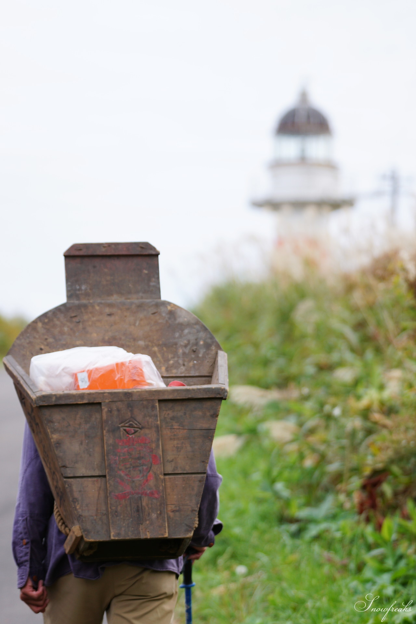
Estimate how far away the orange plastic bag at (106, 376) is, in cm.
619.8
